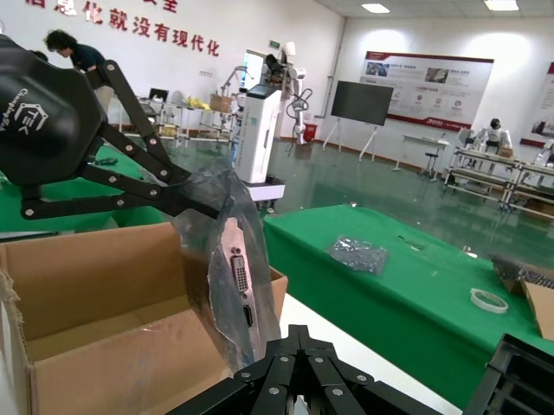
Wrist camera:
Question: what depth is the open brown box @ (x=105, y=286) at
A rough figure will do.
Answer: 0.54 m

Question: The tape roll @ (x=489, y=299) vs point (x=136, y=205), which is nearer the lens?
Answer: point (x=136, y=205)

Question: Has point (x=273, y=223) got more than 0.6 m of space between it and the camera? Write 1 for yes and 0 for no.
Answer: 1

Question: Which has the lower depth value, point (x=76, y=108) or point (x=303, y=319)?
Answer: point (x=76, y=108)

